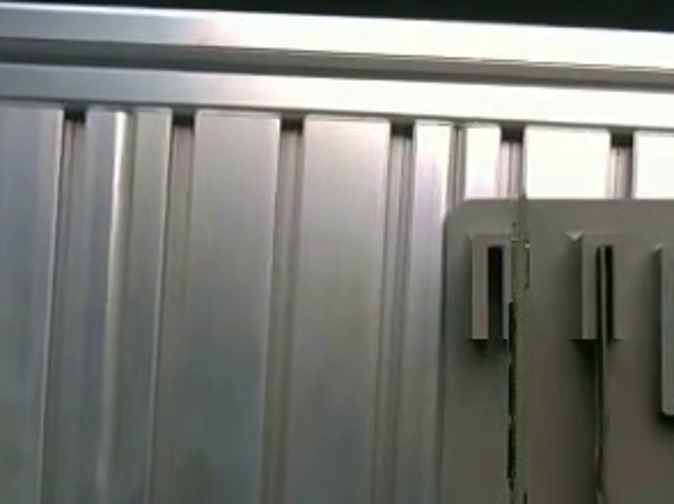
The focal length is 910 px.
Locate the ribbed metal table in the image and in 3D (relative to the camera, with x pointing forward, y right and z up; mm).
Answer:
(202, 443), at (329, -47, -69)

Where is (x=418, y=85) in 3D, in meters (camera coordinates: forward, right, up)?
(0.331, 0.030, 0.060)

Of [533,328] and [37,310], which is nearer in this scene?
[533,328]

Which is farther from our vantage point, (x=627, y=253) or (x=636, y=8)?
(x=636, y=8)

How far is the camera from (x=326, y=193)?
1.091 ft

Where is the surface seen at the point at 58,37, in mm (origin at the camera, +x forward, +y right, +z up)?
(351, -99, 77)

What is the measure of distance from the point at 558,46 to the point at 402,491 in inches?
6.68

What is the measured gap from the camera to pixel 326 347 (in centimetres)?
32.7

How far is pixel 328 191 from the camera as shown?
332mm

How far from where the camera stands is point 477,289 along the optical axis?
296mm

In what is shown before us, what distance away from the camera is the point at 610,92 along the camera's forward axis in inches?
12.67

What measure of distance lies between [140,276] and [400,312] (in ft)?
0.310

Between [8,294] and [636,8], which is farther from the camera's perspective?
[636,8]

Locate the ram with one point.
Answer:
[521,418]

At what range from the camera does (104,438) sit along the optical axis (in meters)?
0.335

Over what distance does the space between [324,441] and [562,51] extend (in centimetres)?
16.5

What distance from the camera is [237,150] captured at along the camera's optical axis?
0.339 m

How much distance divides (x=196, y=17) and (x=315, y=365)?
134 mm

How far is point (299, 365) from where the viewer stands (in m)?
0.327
